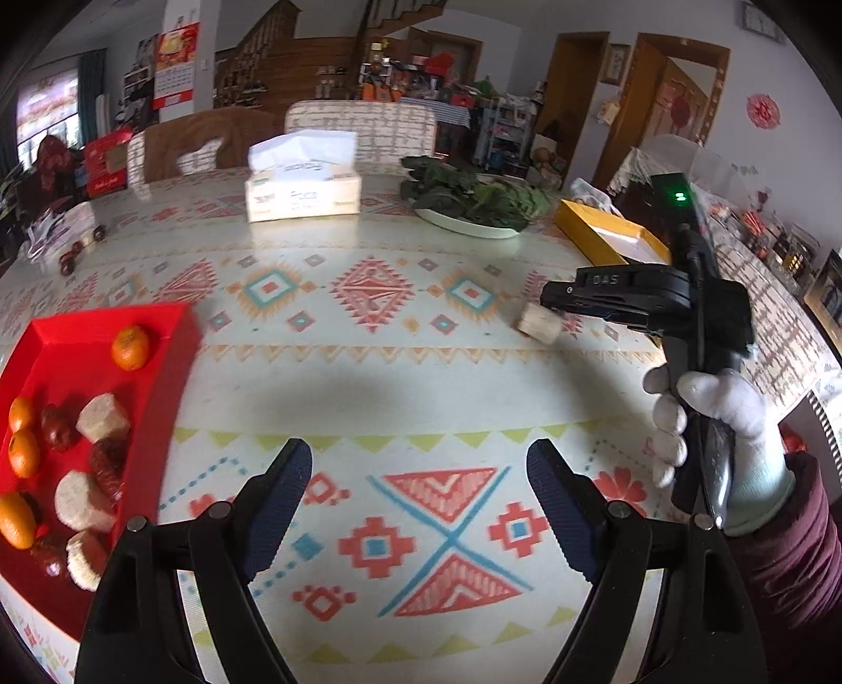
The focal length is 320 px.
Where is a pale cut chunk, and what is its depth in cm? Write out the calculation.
Position in the image: (537, 325)
Opposite edges: (531, 338), (549, 309)
Apparent size = √((549 − 531)² + (338 − 309)²) = 34 px
Physical size ≈ 2.8 cm
Distance from the camera = focal length × physical size ÷ apparent size = 320 × 2.8 ÷ 34 = 26.4 cm
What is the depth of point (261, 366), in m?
0.204
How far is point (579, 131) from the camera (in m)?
2.315
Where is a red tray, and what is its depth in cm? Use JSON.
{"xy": [162, 369], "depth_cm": 14.9}
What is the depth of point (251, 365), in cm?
20.3
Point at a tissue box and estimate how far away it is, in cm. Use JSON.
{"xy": [302, 192], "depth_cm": 32.7}
